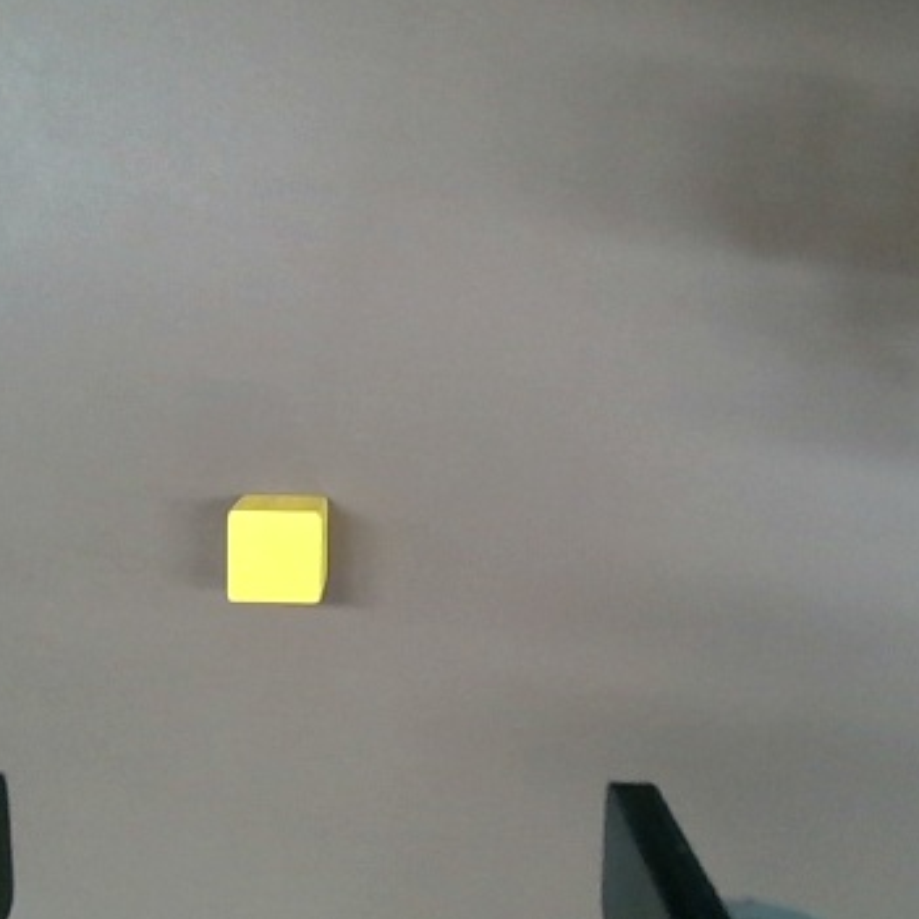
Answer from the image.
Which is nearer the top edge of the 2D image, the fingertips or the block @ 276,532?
The block @ 276,532

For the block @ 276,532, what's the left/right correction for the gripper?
Left: 42 mm

